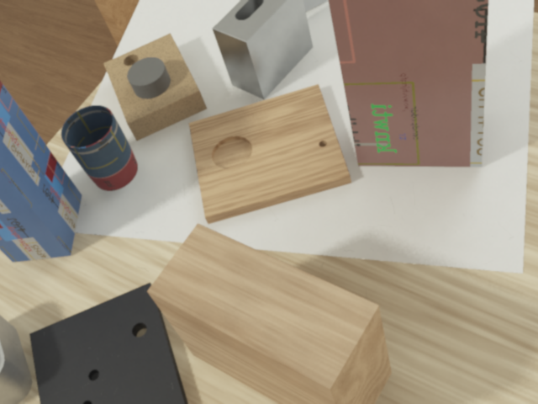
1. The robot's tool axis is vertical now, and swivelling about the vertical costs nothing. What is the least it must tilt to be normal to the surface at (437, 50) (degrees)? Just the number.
90
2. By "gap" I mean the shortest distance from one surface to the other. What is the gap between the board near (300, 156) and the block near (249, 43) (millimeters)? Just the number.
9
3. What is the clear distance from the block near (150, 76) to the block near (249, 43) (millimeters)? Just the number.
29
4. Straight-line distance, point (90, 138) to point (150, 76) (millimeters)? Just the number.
73
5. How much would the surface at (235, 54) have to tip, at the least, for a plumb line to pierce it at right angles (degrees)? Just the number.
90
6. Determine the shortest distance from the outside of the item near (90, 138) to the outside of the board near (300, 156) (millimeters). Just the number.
50
